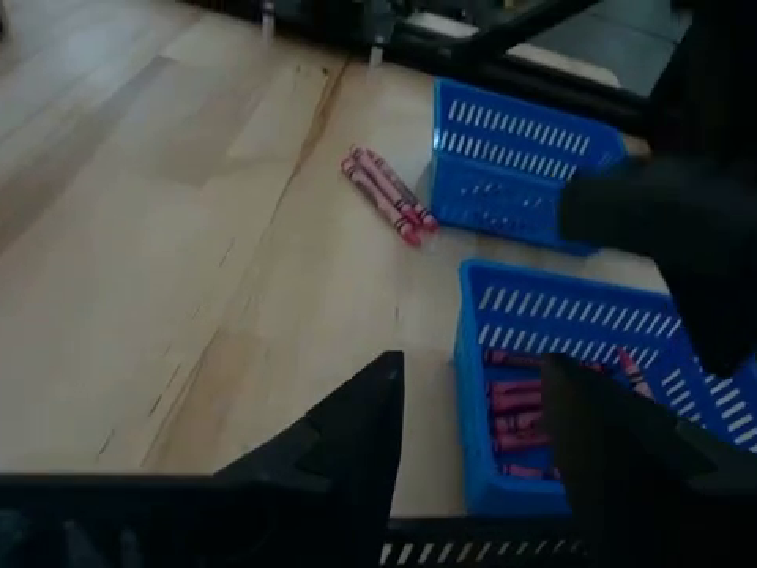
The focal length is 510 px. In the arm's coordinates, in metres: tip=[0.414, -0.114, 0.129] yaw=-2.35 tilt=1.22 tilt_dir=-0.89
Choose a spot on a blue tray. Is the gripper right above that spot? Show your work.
Blue tray: pixel (513, 147)
Where the gripper would land: (393, 531)
Gap right in the image: about 0.082 m
Gap up in the image: about 0.321 m
Image right, in the arm's axes = (cos(yaw), sin(yaw)) = (cos(-2.35), sin(-2.35)) = (-0.703, -0.711)
Image up, in the arm's axes = (-sin(yaw), cos(yaw)) = (0.711, -0.703)
Move = gap right * image right + gap up * image up = 0.082 * (-0.703, -0.711) + 0.321 * (0.711, -0.703) = (0.171, -0.284) m
Target = tip + move = (0.414, -0.114) + (0.171, -0.284) = (0.585, -0.398) m
Distance to move = sqrt(0.171^2 + (-0.284)^2) = 0.332 m
Lined up (within 0.02 m)? 0.332 >= 0.02, so no
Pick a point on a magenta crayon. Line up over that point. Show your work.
Magenta crayon: pixel (429, 221)
Where the gripper would land: (393, 531)
Gap right in the image: about 0.019 m
Gap up in the image: about 0.223 m
Image right, in the arm's axes = (cos(yaw), sin(yaw)) = (cos(-2.35), sin(-2.35)) = (-0.703, -0.711)
Image up, in the arm's axes = (-sin(yaw), cos(yaw)) = (0.711, -0.703)
Move = gap right * image right + gap up * image up = 0.019 * (-0.703, -0.711) + 0.223 * (0.711, -0.703) = (0.145, -0.170) m
Target = tip + move = (0.414, -0.114) + (0.145, -0.170) = (0.559, -0.284) m
Distance to move = sqrt(0.145^2 + (-0.170)^2) = 0.223 m
Already lined up (within 0.02 m)? 0.223 >= 0.02, so no
